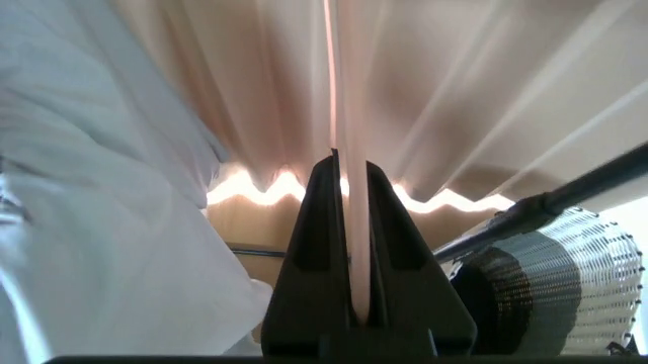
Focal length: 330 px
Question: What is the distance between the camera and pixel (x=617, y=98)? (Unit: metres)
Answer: It's 0.655 metres away.

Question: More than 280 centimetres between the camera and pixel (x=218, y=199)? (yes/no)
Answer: no

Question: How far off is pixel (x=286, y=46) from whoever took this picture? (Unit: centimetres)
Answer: Approximately 53.9 centimetres.

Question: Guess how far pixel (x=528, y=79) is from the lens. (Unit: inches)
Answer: Looks like 23.9 inches.

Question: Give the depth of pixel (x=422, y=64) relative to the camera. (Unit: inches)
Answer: The camera is 22.3 inches from pixel (x=422, y=64).

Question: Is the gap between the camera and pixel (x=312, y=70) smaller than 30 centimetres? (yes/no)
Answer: no

